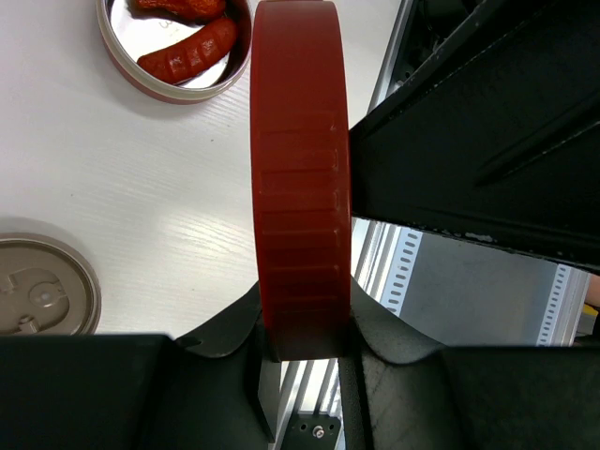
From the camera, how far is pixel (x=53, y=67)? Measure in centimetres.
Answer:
28.1 centimetres
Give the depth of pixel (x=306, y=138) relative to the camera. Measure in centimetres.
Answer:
7.4 centimetres
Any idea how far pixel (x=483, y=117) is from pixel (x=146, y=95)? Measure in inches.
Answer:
12.4 inches
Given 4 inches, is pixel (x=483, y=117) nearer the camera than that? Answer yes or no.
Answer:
yes
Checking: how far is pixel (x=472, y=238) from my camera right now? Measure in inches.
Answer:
2.6 inches
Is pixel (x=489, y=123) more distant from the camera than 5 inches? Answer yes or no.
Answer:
no
